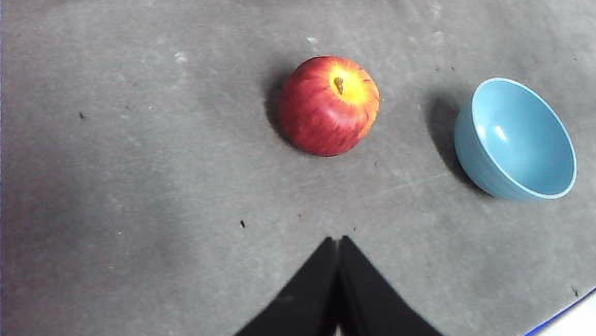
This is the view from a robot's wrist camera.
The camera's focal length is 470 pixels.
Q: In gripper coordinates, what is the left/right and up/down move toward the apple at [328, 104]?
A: left: 0.7 centimeters, down: 2.3 centimeters
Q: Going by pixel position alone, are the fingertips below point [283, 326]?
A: nope
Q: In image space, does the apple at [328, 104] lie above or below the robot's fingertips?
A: above
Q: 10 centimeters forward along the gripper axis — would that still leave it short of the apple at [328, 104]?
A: yep
